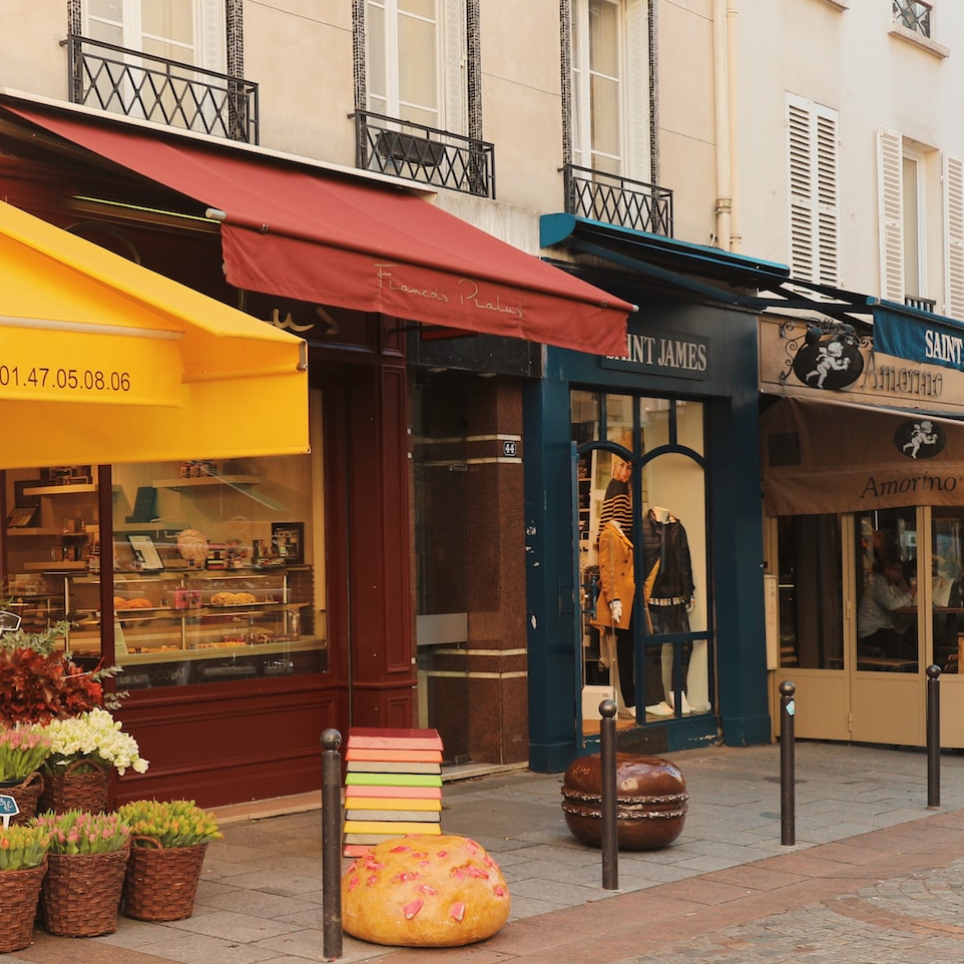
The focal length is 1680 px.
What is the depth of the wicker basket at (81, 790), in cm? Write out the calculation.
Opposite edges: (43, 787), (109, 787)
Physical size ~ 31.6 cm
Apparent size = 109 - 43 = 66 px
Distance from the camera = focal length * physical size / apparent size = 1680 * 31.6 / 66 = 804.4 cm
